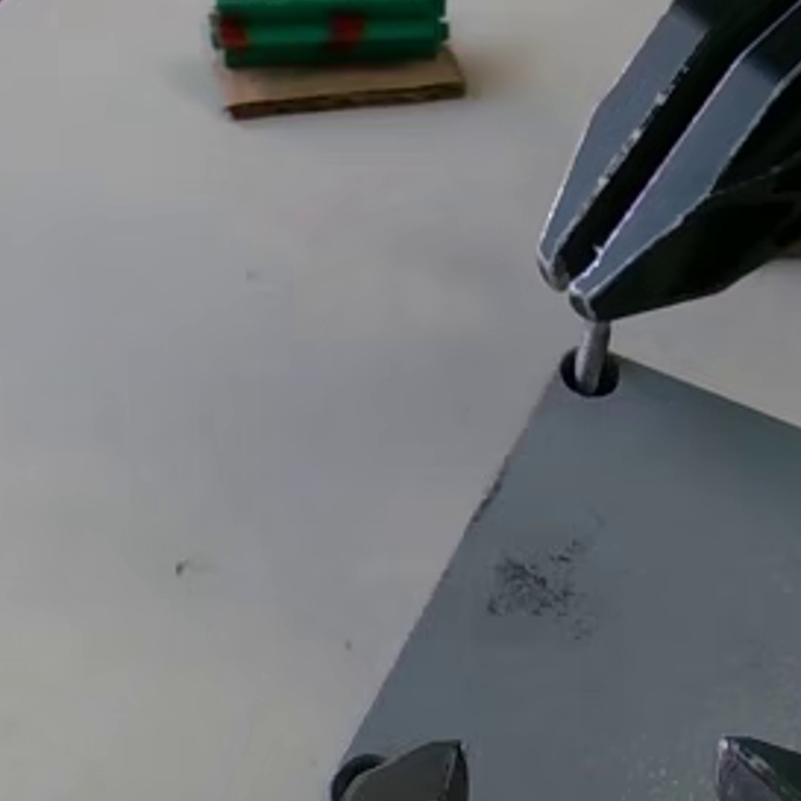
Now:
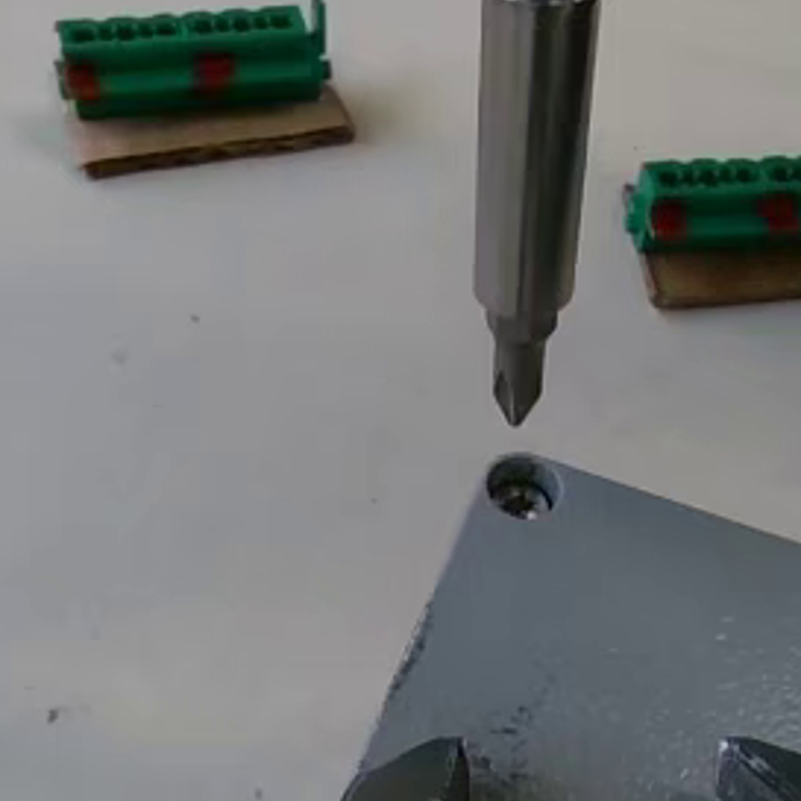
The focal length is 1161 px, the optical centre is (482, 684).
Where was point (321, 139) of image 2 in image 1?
[436, 92]
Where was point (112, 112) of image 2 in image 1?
[255, 61]
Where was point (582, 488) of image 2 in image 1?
[639, 380]
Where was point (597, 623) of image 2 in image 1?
[643, 488]
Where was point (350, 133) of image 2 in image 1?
[462, 88]
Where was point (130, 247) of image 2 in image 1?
[264, 182]
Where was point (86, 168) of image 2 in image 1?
[230, 110]
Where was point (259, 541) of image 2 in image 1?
[363, 438]
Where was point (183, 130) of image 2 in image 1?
[316, 80]
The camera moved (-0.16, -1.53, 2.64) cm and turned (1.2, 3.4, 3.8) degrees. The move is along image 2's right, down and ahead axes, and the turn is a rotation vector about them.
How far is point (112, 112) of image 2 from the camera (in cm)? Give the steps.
Same point in image 1: (255, 61)
Lens distortion: small
Corrected for the turn = (255, 61) rotated by (-1.2, -3.4, -3.8) degrees = (145, 102)
Parallax in x = 145 - 112 = 33 px
Pixels from centre = 145 - 482 = -337 px
Depth = (focal length * move right - pixels from centre * move ahead) / parallax = (1161 * (-0.16) - (-337) * 2.64) / 33 = (-185.76 - (-889.68)) / 33 = 703.92 / 33 = 21.3 cm
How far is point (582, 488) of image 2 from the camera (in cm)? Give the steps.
Same point in image 1: (639, 380)
Lens distortion: small
Corrected for the turn = (639, 380) rotated by (-1.2, -3.4, -3.8) degrees = (549, 400)
Parallax in y = 400 - 488 = -88 px
Pixels from centre = 400 - 684 = -284 px
Depth = (focal length * move down - pixels from centre * move ahead) / parallax = (1161 * (-1.53) - (-284) * 2.64) / (-88) = (-1776.33 - (-749.76)) / (-88) = -1026.57 / (-88) = 11.7 cm
